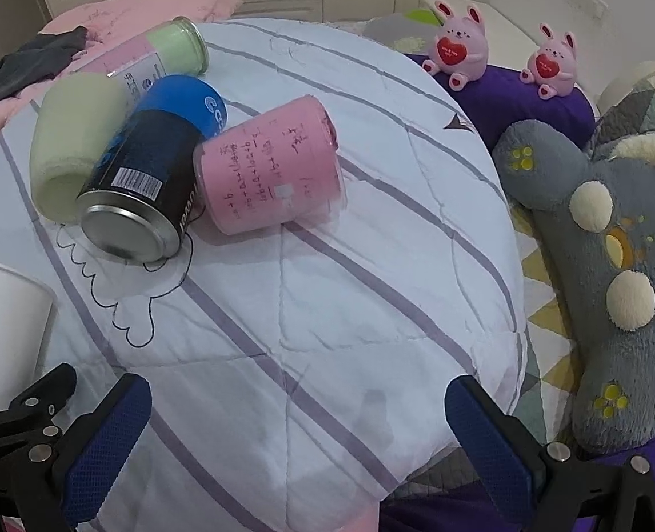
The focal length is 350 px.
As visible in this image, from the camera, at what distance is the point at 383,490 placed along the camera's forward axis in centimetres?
14.4

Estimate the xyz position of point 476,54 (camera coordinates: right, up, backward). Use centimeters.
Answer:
(27.2, 37.4, -50.3)

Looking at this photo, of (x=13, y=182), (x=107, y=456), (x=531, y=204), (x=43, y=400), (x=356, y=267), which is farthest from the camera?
(x=531, y=204)

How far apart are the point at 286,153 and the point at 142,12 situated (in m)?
1.246

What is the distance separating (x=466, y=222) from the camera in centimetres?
21.1

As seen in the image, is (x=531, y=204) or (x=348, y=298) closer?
(x=348, y=298)

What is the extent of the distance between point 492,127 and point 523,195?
0.147 meters

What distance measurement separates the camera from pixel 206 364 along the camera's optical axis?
0.522 feet

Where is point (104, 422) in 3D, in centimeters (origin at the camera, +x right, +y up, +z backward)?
(-5.8, -4.1, -7.3)

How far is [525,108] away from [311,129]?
2.091 feet

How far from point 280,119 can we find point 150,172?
2.74 inches

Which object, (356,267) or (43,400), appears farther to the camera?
(356,267)

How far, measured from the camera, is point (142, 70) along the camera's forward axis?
0.768 ft

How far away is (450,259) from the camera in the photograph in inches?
7.70

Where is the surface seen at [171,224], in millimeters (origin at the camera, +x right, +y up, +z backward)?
(-77, 21, -163)

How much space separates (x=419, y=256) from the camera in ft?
0.638

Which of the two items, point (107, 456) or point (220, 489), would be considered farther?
point (220, 489)

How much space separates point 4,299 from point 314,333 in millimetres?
162

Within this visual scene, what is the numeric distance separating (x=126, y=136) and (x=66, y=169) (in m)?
0.050

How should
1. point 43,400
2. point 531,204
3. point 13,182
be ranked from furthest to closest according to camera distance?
point 531,204
point 13,182
point 43,400

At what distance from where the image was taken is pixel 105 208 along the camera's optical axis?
0.144 meters

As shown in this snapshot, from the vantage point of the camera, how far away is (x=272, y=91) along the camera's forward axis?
27.9 centimetres

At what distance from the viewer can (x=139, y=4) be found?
2.966ft
